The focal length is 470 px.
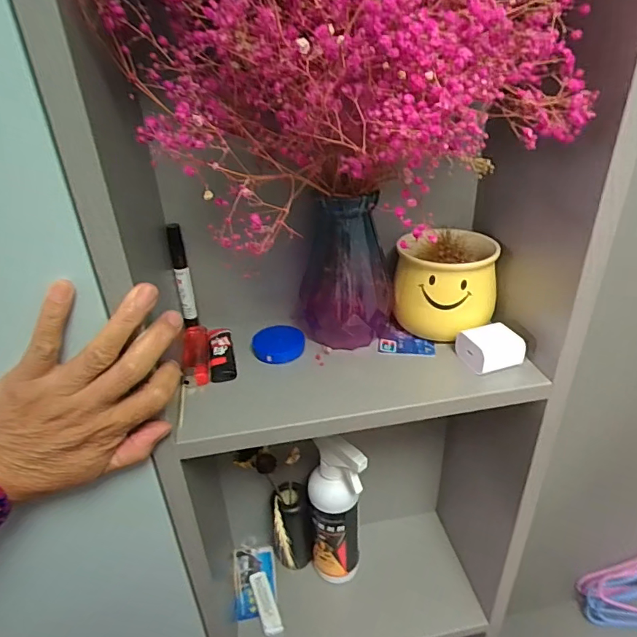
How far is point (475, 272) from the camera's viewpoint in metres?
0.424

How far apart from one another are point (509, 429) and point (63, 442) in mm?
395

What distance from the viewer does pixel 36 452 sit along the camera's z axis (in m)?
0.297

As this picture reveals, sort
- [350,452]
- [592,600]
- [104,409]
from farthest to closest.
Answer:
1. [592,600]
2. [350,452]
3. [104,409]

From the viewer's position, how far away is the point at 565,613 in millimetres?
1088

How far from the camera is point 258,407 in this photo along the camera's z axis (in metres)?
0.412

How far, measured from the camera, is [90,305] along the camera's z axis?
0.301m

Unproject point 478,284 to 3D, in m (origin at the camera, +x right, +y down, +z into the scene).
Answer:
(0.145, -0.031, 0.426)

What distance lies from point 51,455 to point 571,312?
0.382 metres

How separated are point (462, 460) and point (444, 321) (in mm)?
266

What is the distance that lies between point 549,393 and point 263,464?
321mm

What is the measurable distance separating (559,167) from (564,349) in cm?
14.2

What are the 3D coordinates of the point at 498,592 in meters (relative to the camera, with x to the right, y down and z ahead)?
(0.213, 0.324, 0.557)

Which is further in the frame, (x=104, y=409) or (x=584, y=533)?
(x=584, y=533)

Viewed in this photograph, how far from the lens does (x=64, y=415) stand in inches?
11.37

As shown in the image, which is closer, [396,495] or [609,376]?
[396,495]

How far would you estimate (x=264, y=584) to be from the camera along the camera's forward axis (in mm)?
652

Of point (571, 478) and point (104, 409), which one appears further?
point (571, 478)

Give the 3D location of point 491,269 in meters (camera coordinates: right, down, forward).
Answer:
(0.160, -0.046, 0.435)

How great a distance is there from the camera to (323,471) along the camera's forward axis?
1.846ft

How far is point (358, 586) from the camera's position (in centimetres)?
71.2

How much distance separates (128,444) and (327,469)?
289mm

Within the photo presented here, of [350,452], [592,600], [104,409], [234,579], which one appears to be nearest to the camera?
[104,409]
